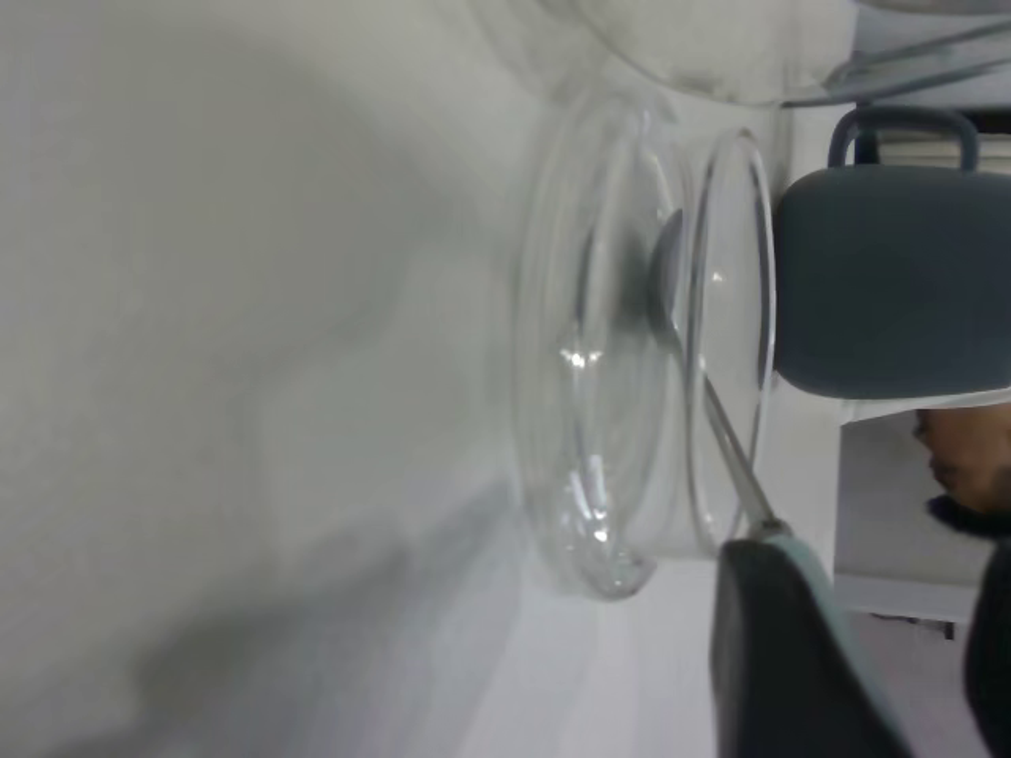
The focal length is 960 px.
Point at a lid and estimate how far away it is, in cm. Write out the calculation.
Location: (597, 387)
Edges: (591, 594), (609, 90)
Span in the image = √((609 - 591)² + (594 - 90)²) = 504 px
Actual span ≈ 10.4 cm
Depth = focal length × actual span / span in the image = 960 × 10.4 / 504 = 19.8 cm
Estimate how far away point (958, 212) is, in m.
0.35
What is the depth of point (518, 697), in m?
0.17
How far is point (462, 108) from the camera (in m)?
0.14
